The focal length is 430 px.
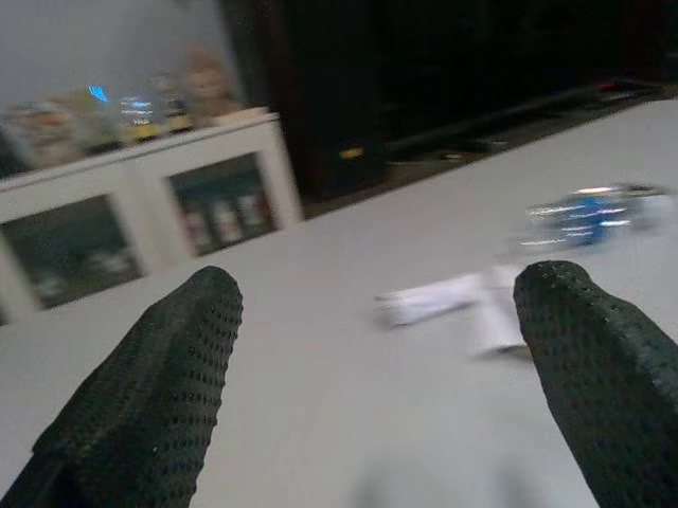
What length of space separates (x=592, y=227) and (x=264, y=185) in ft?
2.714

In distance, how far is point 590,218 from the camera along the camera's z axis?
17.06 inches

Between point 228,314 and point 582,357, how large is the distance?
0.070 m

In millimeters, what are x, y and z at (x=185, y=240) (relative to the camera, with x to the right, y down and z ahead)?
(-382, -35, 1052)

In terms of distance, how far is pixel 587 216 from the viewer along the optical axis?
43.4 cm

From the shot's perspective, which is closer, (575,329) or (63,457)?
(63,457)

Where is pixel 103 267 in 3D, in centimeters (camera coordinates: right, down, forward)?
(-58.3, 2.9, 104.7)

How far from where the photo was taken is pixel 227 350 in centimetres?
9.3

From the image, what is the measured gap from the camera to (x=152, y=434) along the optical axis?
6.1 centimetres

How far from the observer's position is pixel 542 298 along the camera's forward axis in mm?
90

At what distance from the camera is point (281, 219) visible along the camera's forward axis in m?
1.136

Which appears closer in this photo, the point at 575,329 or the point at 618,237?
the point at 575,329

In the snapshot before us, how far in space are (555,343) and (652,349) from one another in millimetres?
23

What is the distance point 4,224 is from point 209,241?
16.87 inches

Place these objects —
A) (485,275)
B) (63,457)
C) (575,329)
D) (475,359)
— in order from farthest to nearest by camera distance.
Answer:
(485,275)
(475,359)
(575,329)
(63,457)

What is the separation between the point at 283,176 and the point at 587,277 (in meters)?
1.063

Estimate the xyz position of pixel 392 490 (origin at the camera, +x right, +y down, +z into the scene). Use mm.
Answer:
(29, 136, 248)

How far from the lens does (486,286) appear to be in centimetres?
42.5

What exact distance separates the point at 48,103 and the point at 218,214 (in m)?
0.485

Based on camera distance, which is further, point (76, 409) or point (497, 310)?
point (497, 310)

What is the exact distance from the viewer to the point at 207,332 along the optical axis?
80 millimetres

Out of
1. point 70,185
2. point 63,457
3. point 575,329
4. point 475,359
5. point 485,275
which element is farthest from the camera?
point 70,185

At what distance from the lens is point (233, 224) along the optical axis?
3.747 ft
